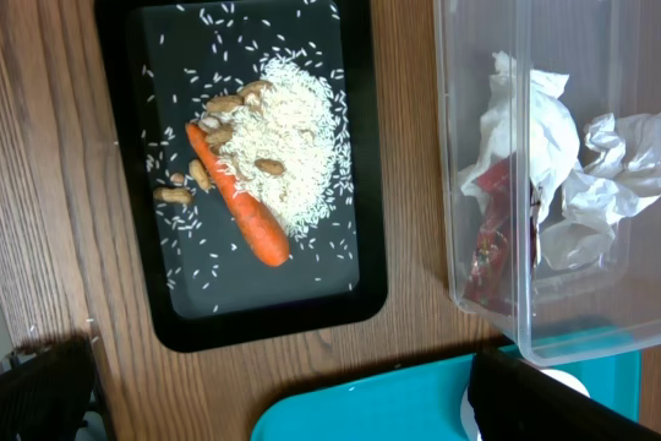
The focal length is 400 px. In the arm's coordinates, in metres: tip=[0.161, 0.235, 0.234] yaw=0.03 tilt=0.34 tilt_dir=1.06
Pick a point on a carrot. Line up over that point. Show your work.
Carrot: at (263, 234)
Where the gripper would land: (229, 215)
Offset right in the image ≈ 0.027 m
Offset up in the image ≈ -0.012 m
Image right, in the arm's axes = (cos(yaw), sin(yaw)) = (cos(0.03), sin(0.03)) = (1.000, 0.030)
Image up, in the arm's axes = (-sin(yaw), cos(yaw)) = (-0.030, 1.000)
Move = offset right * image right + offset up * image up = 0.027 * (1.000, 0.030) + (-0.012) * (-0.030, 1.000) = (0.027, -0.011) m
Target = tip + move = (0.161, 0.235) + (0.027, -0.011) = (0.188, 0.224) m
Length of the move = sqrt(0.027^2 + (-0.011)^2) = 0.029 m
Lined up already (within 0.02 m)? 0.029 >= 0.02, so no
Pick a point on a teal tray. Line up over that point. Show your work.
Teal tray: at (399, 404)
Where the gripper would land: (229, 215)
Offset right in the image ≈ 0.166 m
Offset up in the image ≈ -0.191 m
Image right, in the arm's axes = (cos(yaw), sin(yaw)) = (cos(0.03), sin(0.03)) = (1.000, 0.030)
Image up, in the arm's axes = (-sin(yaw), cos(yaw)) = (-0.030, 1.000)
Move = offset right * image right + offset up * image up = 0.166 * (1.000, 0.030) + (-0.191) * (-0.030, 1.000) = (0.172, -0.186) m
Target = tip + move = (0.161, 0.235) + (0.172, -0.186) = (0.333, 0.049) m
Length of the move = sqrt(0.172^2 + (-0.186)^2) = 0.253 m
Lined up already (within 0.02 m)? 0.253 >= 0.02, so no
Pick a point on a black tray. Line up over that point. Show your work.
Black tray: at (261, 301)
Where the gripper would land: (229, 215)
Offset right in the image ≈ 0.028 m
Offset up in the image ≈ -0.077 m
Image right, in the arm's axes = (cos(yaw), sin(yaw)) = (cos(0.03), sin(0.03)) = (1.000, 0.030)
Image up, in the arm's axes = (-sin(yaw), cos(yaw)) = (-0.030, 1.000)
Move = offset right * image right + offset up * image up = 0.028 * (1.000, 0.030) + (-0.077) * (-0.030, 1.000) = (0.030, -0.076) m
Target = tip + move = (0.161, 0.235) + (0.030, -0.076) = (0.191, 0.159) m
Length of the move = sqrt(0.030^2 + (-0.076)^2) = 0.082 m
Lined up already (within 0.02 m)? 0.082 >= 0.02, so no
